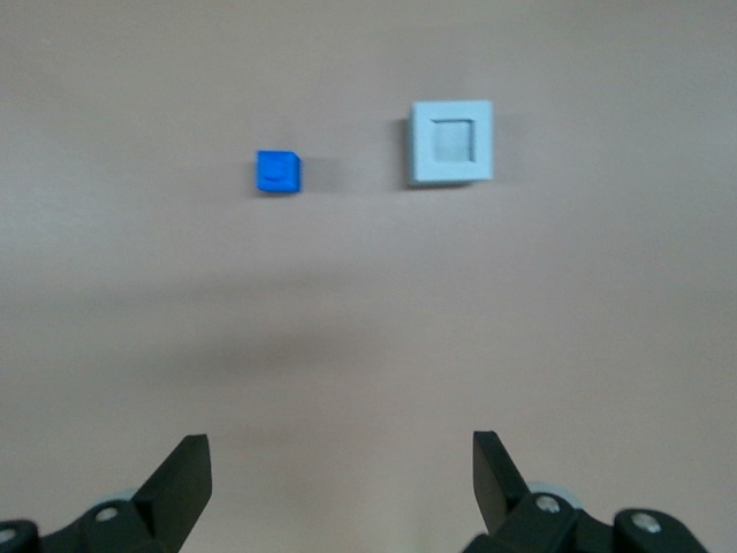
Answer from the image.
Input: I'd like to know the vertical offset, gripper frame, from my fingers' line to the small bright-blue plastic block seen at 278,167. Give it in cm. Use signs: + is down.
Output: -13.3
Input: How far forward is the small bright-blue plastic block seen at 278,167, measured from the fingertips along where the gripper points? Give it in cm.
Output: 38.0
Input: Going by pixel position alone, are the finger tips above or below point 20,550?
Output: above
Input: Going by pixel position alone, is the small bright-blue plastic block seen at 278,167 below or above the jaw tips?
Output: above
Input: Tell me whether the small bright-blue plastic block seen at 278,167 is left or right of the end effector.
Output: left
